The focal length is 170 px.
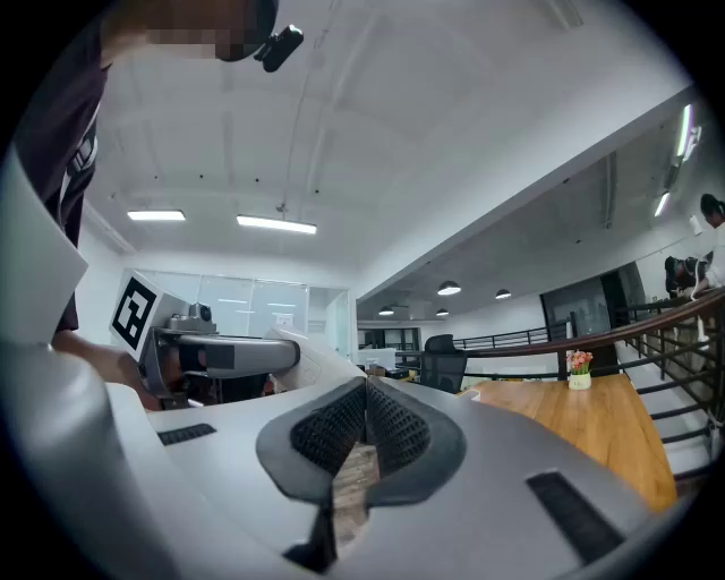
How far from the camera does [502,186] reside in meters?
1.159

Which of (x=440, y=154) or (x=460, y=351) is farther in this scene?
(x=440, y=154)

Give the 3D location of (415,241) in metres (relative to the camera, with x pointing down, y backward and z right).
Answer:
(-0.703, -2.300, 0.697)

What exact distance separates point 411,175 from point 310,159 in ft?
5.390

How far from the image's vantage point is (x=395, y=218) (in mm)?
2816

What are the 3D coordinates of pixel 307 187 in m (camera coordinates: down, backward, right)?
(-1.897, -2.744, -1.049)

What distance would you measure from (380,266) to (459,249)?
2.650 m

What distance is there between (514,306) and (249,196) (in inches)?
321.57

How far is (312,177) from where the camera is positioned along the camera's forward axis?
8.374 ft

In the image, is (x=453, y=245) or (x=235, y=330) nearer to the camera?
(x=453, y=245)

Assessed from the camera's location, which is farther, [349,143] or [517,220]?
[517,220]

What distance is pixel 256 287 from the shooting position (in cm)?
316.5

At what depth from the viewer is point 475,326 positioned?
6.230m

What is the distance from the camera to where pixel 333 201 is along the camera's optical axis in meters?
3.076

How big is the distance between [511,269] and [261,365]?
278.78 inches

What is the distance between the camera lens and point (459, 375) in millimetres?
1287

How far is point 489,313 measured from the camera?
5740mm

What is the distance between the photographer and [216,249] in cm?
302.7

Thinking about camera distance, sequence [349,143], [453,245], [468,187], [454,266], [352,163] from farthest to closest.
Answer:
[454,266], [352,163], [349,143], [453,245], [468,187]

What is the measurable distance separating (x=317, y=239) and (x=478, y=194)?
131.84 inches

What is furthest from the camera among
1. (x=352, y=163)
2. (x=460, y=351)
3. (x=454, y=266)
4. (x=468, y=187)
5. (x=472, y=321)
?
(x=472, y=321)

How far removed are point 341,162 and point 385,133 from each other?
2.746ft

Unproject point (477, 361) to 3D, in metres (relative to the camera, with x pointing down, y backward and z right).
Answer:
(2.917, -6.119, 4.665)
